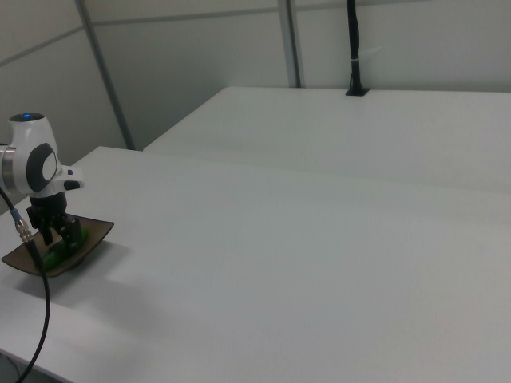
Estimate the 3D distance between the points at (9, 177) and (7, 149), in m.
0.057
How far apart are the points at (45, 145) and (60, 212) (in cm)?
18.8
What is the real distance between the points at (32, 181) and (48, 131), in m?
0.131
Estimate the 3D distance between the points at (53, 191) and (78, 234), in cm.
12.8
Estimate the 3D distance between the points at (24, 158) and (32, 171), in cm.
3.0
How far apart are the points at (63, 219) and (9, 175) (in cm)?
21.8
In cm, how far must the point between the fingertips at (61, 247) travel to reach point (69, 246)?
4.9
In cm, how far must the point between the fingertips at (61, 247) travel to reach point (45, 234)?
4.9
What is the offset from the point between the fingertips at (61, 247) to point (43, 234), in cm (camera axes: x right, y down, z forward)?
-3.7, -3.5, -1.4
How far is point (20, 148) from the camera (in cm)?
95.2
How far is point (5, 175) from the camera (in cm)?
93.4
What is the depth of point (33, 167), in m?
0.944
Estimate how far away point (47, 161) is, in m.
0.979
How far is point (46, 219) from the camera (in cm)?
114.6
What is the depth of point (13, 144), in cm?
95.8
